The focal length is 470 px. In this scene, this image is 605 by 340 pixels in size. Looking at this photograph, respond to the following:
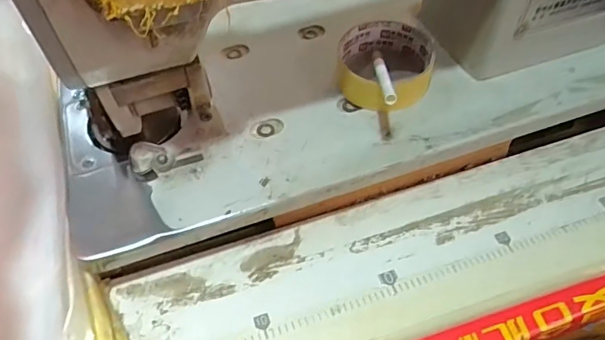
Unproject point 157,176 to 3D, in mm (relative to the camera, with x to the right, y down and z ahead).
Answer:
(-109, 5, 354)

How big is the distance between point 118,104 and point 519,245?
0.319 m

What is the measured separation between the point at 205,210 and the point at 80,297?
10.0 centimetres

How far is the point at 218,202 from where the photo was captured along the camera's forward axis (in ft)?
1.119

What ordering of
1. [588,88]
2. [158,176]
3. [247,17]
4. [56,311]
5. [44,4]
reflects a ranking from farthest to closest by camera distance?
[247,17]
[588,88]
[158,176]
[56,311]
[44,4]

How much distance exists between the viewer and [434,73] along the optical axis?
414 millimetres

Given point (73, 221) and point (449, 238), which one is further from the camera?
point (449, 238)

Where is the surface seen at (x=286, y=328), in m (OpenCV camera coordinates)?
(-0.011, 0.114, 0.339)

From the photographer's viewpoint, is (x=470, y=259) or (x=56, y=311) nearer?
(x=56, y=311)

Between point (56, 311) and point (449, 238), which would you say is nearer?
point (56, 311)

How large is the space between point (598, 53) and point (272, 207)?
0.325 m

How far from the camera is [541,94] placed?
396 mm

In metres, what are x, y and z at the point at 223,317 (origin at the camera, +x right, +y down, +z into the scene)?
(-0.058, 0.108, 0.345)

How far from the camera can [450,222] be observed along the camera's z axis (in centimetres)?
38.9

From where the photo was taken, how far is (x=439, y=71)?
0.415 m

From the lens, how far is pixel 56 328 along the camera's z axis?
0.306 meters

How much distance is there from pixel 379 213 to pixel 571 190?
16.8 cm

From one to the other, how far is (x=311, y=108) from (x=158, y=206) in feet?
0.478

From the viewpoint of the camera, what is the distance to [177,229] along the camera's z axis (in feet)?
1.085

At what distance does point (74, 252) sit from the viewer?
328mm

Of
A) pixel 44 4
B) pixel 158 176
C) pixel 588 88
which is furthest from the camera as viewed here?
pixel 588 88

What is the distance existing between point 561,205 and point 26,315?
413 millimetres

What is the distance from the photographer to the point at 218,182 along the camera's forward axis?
352mm
